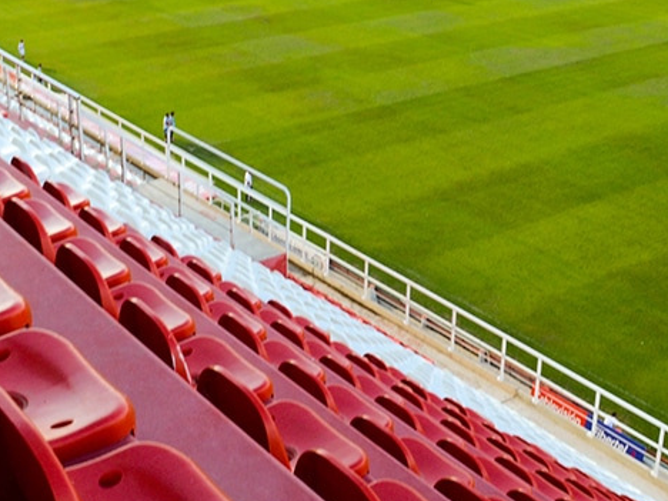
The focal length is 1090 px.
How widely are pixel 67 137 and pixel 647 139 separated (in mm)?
12660

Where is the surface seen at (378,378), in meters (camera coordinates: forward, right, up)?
(9.14, 0.36, -1.05)

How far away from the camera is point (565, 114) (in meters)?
25.2

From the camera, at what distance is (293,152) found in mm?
22038

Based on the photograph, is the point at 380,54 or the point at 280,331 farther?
the point at 380,54

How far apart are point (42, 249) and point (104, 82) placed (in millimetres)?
23146

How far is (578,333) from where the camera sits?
1593cm

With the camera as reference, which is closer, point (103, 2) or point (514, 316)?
point (514, 316)

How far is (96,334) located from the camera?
2811 millimetres

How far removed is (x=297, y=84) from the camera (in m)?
26.5

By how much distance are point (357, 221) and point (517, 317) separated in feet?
12.5

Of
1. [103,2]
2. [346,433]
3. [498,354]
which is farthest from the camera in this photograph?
[103,2]

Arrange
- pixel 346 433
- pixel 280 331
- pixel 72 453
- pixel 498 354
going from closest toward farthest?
pixel 72 453, pixel 346 433, pixel 280 331, pixel 498 354

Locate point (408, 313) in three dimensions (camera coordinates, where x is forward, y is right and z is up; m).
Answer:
(15.22, 1.02, -0.85)

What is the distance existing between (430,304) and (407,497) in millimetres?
12731

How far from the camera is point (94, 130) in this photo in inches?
836

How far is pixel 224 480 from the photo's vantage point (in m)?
2.35

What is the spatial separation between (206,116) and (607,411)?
12.8 metres

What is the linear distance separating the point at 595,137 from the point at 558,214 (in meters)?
4.73

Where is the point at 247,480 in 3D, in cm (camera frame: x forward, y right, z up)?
(237, -19, -49)

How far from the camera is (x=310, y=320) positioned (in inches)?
464

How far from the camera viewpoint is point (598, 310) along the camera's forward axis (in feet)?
54.3

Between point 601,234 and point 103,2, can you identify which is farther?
point 103,2
